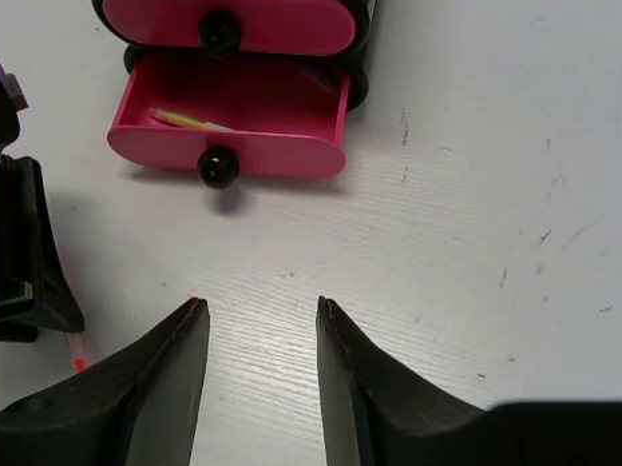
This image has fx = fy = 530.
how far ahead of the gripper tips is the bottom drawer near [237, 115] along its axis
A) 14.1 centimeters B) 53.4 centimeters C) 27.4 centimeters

C

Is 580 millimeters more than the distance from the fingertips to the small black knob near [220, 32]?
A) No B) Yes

B

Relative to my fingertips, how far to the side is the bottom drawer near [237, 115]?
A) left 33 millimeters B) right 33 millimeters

A

